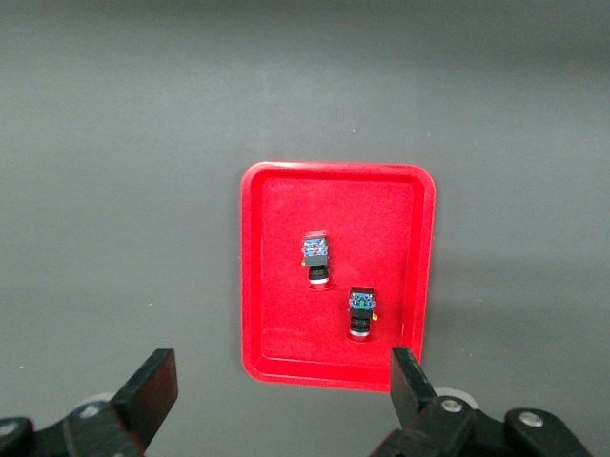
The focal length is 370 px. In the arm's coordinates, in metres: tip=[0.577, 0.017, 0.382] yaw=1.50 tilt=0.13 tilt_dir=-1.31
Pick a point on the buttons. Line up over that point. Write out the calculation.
Buttons: pixel (316, 257)
Where the gripper would land: (332, 241)
Offset right in the picture ~ -0.021 m
Offset up in the picture ~ -0.019 m
Picture right, in the arm's axes = (cos(yaw), sin(yaw)) = (cos(1.50), sin(1.50)) = (0.071, 0.997)
Picture up, in the arm's axes = (-sin(yaw), cos(yaw)) = (-0.997, 0.071)
Move = offset right * picture right + offset up * picture up = -0.021 * (0.071, 0.997) + (-0.019) * (-0.997, 0.071) = (0.017, -0.022) m
Goal = tip + move = (0.577, 0.017) + (0.017, -0.022) = (0.594, -0.005) m
Distance to move = sqrt(0.017**2 + (-0.022)**2) = 0.028 m
Lined up already (within 0.02 m)? 0.028 >= 0.02, so no
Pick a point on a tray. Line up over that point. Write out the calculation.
Tray: pixel (277, 285)
Where the gripper would land: (332, 241)
Offset right in the picture ~ -0.083 m
Offset up in the picture ~ -0.068 m
Picture right, in the arm's axes = (cos(yaw), sin(yaw)) = (cos(1.50), sin(1.50)) = (0.071, 0.997)
Picture up, in the arm's axes = (-sin(yaw), cos(yaw)) = (-0.997, 0.071)
Move = offset right * picture right + offset up * picture up = -0.083 * (0.071, 0.997) + (-0.068) * (-0.997, 0.071) = (0.062, -0.088) m
Goal = tip + move = (0.577, 0.017) + (0.062, -0.088) = (0.639, -0.071) m
Distance to move = sqrt(0.062**2 + (-0.088)**2) = 0.108 m
Lined up already (within 0.02 m)? 0.108 >= 0.02, so no
